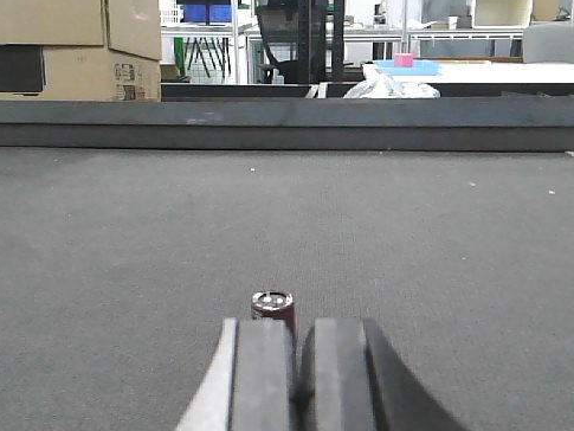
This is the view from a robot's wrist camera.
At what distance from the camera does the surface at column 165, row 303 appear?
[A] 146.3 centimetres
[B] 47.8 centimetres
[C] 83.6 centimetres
B

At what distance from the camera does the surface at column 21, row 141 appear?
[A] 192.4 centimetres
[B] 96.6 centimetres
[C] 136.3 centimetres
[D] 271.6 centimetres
B

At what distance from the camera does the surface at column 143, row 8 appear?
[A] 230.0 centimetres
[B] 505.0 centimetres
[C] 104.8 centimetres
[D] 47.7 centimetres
C

